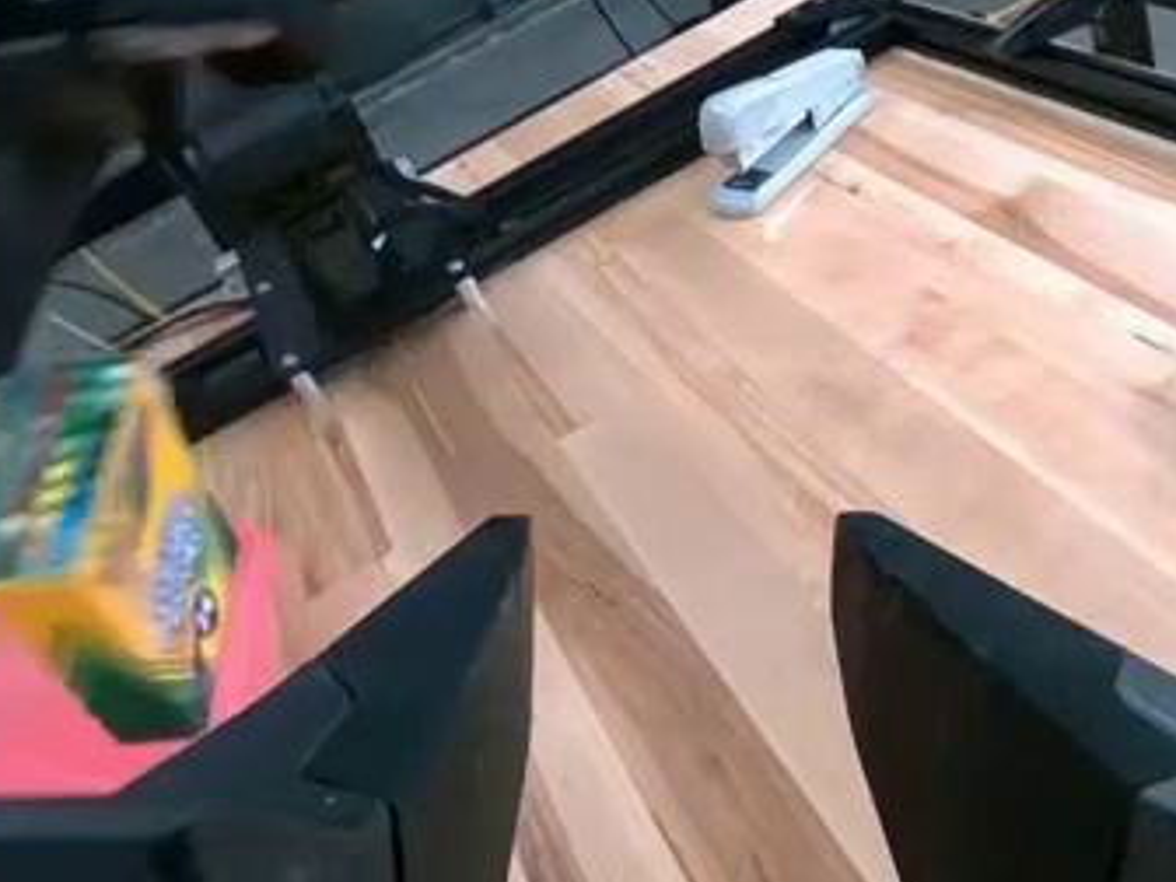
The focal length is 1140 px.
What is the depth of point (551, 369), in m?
0.577
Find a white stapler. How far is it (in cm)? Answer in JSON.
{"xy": [771, 120], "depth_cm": 62.7}
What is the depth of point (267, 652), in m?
0.485
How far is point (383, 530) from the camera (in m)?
0.526
